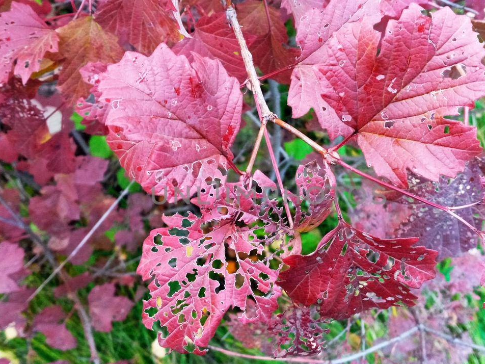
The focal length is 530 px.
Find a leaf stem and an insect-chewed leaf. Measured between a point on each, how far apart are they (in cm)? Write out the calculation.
Leaf stem: pixel (278, 179), depth: about 22.2 cm
Insect-chewed leaf: pixel (356, 273), depth: about 23.6 cm
Gap in the image plane: about 5.5 cm
Depth gap = 23.6 - 22.2 = 1.4 cm
Distance = sqrt(gap in the image plane^2 + depth gap^2) = sqrt(5.5^2 + 1.4^2) = 5.7 cm
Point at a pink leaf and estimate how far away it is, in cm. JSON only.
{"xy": [398, 89], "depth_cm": 21.3}
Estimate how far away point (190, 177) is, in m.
0.220
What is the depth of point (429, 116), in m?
0.213
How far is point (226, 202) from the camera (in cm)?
21.7
